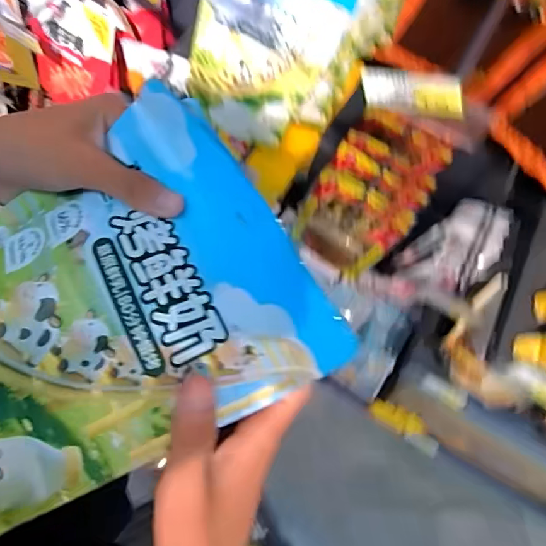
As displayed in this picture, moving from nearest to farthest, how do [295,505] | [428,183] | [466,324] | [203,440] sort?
[203,440]
[428,183]
[466,324]
[295,505]

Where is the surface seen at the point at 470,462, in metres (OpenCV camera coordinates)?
(0.485, 0.472, 1.378)

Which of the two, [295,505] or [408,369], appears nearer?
[408,369]

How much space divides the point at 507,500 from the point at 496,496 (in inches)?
0.94

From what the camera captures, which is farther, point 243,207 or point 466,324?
point 466,324

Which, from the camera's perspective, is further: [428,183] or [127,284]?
[428,183]

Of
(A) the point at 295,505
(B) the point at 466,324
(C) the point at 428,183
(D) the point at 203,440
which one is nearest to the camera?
(D) the point at 203,440

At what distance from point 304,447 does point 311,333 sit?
4.374ft

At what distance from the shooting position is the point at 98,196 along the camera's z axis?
0.863 feet

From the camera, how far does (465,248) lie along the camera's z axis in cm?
78.8

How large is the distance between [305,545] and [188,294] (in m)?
1.356

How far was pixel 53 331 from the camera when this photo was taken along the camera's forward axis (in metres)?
0.234

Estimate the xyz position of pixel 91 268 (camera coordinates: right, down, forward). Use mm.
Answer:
(-97, -3, 242)

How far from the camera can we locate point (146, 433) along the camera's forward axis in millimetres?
239

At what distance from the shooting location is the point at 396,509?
141.6 cm

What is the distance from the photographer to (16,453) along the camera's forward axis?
234mm

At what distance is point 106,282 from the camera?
0.790 feet

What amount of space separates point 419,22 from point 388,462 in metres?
1.167

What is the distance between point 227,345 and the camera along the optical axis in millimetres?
241

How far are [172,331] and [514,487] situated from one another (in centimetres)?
132.6

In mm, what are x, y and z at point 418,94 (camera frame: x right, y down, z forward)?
(117, -149, 402)

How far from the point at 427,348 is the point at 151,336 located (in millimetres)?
814

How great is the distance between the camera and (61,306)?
9.25 inches
